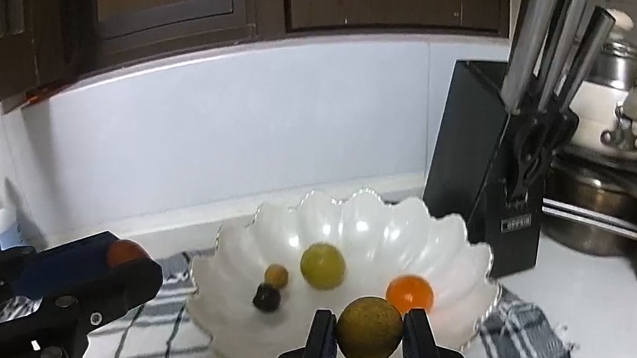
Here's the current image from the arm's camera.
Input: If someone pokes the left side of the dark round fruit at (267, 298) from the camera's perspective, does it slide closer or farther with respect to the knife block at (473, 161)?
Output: Closer.
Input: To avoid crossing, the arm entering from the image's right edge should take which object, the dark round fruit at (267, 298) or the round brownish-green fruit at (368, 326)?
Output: The round brownish-green fruit.
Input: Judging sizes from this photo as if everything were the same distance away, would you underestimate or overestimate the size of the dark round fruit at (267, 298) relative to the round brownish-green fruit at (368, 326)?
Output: Underestimate.
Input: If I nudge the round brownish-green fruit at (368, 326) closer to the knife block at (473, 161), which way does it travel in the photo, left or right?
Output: Right.
